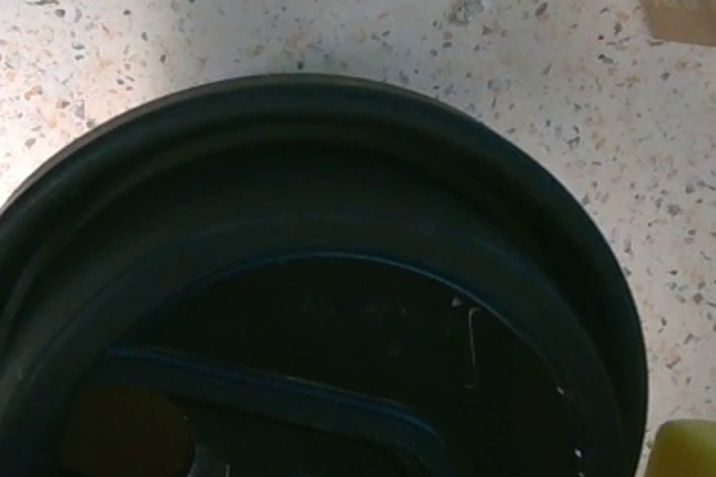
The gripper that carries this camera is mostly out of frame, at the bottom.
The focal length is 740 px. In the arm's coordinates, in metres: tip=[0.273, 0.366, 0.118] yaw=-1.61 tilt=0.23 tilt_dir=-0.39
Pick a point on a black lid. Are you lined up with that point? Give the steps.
Black lid: pixel (285, 345)
Where the gripper would land: (277, 457)
Error right in the picture ~ 0.000 m
Error up in the picture ~ 0.022 m
Picture right, in the arm's axes = (cos(yaw), sin(yaw)) = (cos(-1.61), sin(-1.61)) = (-0.039, -0.999)
Picture up, in the arm's axes = (-sin(yaw), cos(yaw)) = (0.999, -0.039)
Move = error right * picture right + error up * picture up = 0.000 * (-0.039, -0.999) + 0.022 * (0.999, -0.039) = (0.022, -0.001) m
New position = tip + move = (0.273, 0.366) + (0.022, -0.001) = (0.295, 0.365) m
Distance to move = sqrt(0.022**2 + (-0.001)**2) = 0.022 m
Lined up (within 0.02 m)? 0.022 >= 0.02, so no
